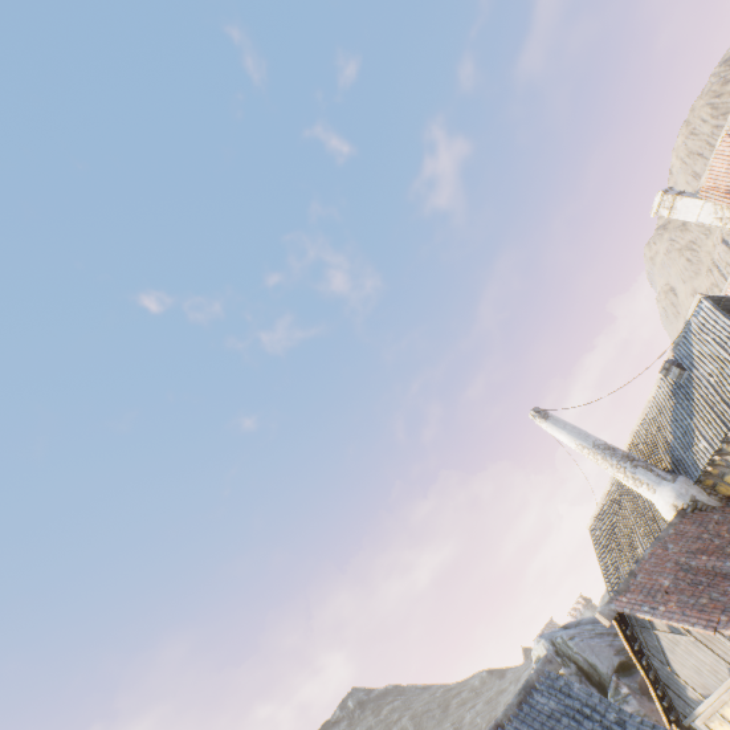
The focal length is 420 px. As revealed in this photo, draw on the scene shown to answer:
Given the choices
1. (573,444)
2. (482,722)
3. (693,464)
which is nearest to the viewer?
(693,464)

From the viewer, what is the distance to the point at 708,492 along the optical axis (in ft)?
47.9

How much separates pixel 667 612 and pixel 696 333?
10.3m

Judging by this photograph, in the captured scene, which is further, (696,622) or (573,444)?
(573,444)

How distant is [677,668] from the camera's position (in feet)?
36.4

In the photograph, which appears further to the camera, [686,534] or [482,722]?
[482,722]

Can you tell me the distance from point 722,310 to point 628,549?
10763 millimetres

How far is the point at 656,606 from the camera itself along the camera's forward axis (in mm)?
11021

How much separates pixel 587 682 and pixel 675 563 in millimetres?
7639

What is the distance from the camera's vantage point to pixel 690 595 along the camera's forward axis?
10954 millimetres

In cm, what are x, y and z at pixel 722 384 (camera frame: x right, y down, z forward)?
(1205, 66, 1393)

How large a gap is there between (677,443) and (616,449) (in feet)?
6.88

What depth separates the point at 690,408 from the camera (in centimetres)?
1555

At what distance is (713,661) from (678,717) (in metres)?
2.62

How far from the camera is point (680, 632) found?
10.7 m

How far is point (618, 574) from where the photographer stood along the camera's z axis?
755 inches

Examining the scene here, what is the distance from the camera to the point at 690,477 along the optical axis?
14.9 meters

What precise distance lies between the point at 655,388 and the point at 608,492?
6.26 metres

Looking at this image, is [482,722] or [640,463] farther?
[482,722]

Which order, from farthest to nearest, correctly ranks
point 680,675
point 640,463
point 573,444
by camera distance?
point 573,444 > point 640,463 > point 680,675

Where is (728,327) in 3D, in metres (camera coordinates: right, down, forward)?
(12.32, -1.26, 14.01)

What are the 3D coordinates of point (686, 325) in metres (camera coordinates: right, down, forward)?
(12.74, -1.58, 16.37)

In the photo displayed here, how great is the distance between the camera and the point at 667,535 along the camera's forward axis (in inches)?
540
